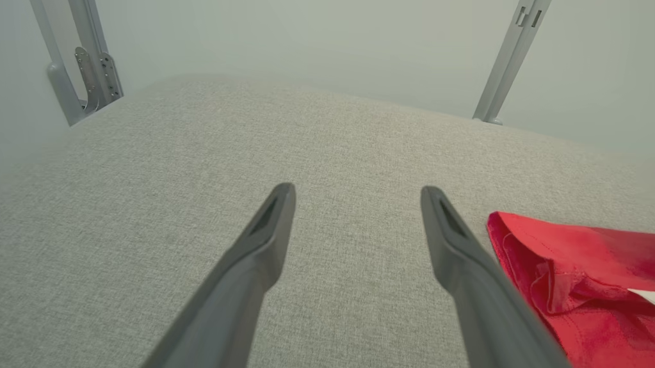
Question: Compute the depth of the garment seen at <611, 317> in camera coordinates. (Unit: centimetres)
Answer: 19.1 centimetres

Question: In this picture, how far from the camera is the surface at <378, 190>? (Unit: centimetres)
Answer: 28.3 centimetres

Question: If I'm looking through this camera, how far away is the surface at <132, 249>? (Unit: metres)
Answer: 0.222 metres

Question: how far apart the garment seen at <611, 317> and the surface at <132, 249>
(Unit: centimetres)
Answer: 32.7 centimetres

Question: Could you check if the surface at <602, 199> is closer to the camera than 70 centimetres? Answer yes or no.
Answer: Yes

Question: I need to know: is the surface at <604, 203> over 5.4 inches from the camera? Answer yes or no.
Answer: Yes

